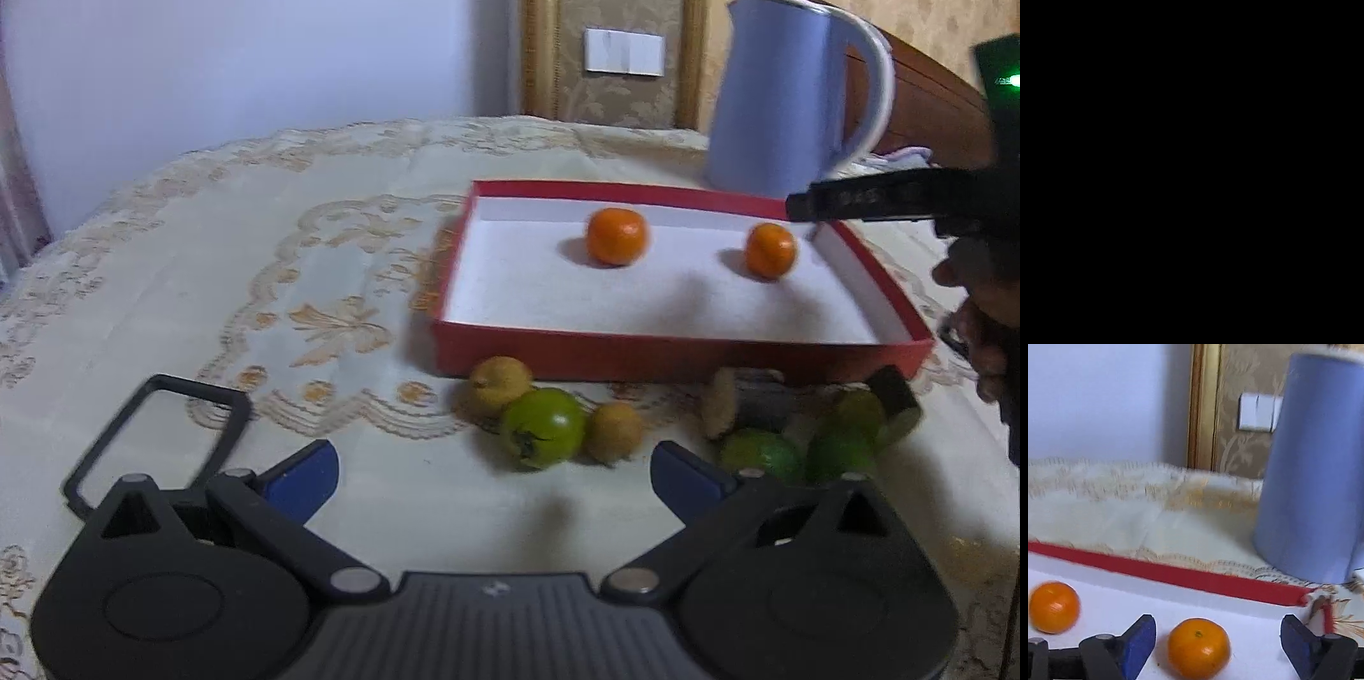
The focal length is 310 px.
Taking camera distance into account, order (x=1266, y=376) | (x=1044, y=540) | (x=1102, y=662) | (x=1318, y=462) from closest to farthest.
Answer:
(x=1102, y=662)
(x=1318, y=462)
(x=1044, y=540)
(x=1266, y=376)

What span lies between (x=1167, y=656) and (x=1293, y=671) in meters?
0.096

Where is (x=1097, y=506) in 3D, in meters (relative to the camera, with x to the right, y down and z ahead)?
(-0.147, -0.010, 0.450)

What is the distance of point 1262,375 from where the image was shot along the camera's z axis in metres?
0.758

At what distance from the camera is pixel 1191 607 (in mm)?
262

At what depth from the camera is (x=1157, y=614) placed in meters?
0.254

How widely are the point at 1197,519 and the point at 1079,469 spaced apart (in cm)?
32.4

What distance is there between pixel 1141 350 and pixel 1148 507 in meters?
0.599

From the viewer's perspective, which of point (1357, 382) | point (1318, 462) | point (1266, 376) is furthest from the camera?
point (1266, 376)

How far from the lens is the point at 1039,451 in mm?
927

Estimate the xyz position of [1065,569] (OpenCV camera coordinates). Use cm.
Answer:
(-13.2, 5.5, 29.3)

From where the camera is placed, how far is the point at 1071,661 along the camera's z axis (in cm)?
8.1

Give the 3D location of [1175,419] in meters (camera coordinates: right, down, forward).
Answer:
(-0.062, -0.275, 0.900)

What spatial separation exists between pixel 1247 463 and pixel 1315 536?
591 millimetres

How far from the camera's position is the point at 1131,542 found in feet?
1.193

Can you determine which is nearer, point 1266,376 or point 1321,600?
point 1321,600

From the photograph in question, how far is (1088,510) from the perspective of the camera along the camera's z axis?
1.438 feet

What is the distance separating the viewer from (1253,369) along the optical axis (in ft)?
2.473

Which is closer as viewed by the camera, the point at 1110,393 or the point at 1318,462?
the point at 1318,462

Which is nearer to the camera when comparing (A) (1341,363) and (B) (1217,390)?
(A) (1341,363)

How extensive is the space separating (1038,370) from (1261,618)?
0.967 metres

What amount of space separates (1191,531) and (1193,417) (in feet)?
1.591

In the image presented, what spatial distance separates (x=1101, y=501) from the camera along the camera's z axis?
0.466 metres
